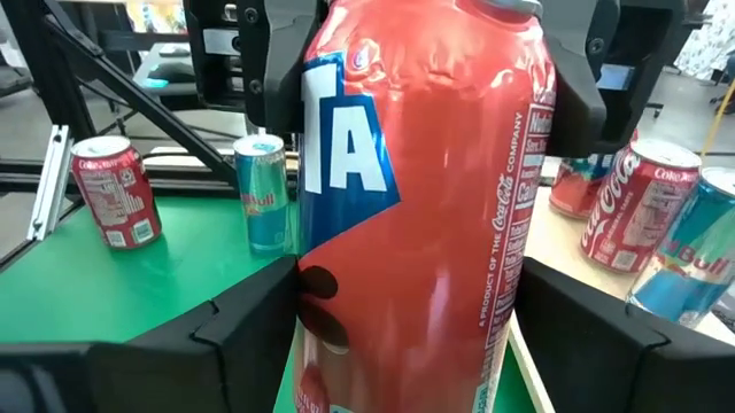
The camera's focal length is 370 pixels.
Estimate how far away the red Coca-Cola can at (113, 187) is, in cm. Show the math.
True size ≈ 12.8 cm
Edge pixels: (97, 138), (134, 247)
Size in the image = sqrt((134 - 97)^2 + (247 - 138)^2) = 115 px
Depth = focal length * true size / size in the image = 370 * 12.8 / 115 = 41.2 cm
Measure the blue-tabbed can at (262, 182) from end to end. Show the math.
True size ≈ 13.8 cm
Edge pixels: (257, 136), (271, 254)
Size in the image = sqrt((271 - 257)^2 + (254 - 136)^2) = 119 px
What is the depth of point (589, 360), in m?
0.072
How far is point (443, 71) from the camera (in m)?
0.072
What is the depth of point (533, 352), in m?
0.092
